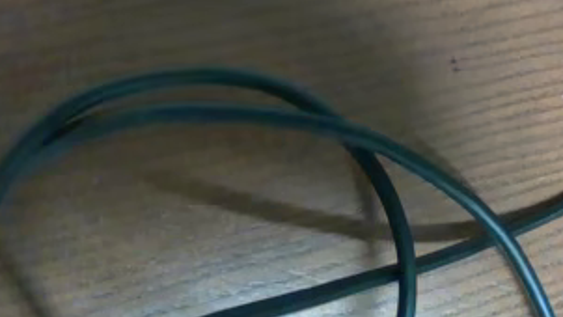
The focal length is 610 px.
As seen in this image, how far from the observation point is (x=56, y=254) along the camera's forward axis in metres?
0.156

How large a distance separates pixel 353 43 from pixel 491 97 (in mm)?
44

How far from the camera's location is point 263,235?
0.162m

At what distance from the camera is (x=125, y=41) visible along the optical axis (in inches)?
6.33

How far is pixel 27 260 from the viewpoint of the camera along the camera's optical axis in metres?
0.155

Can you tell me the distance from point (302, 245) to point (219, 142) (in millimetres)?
34

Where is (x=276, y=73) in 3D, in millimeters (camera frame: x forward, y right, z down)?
(165, 0, -22)

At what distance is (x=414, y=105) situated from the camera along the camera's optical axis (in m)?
0.169

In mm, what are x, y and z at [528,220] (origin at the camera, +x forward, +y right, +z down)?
(170, 73, 18)

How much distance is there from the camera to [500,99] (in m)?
0.172

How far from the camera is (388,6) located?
0.170 metres

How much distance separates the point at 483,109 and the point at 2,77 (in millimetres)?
123

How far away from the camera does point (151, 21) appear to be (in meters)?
0.162

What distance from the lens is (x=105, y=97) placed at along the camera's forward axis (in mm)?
159

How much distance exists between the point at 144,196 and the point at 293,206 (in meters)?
0.037

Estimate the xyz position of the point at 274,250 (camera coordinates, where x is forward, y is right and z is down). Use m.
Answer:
(0.162, -0.001, 0.024)

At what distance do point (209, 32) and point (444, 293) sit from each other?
0.311 feet
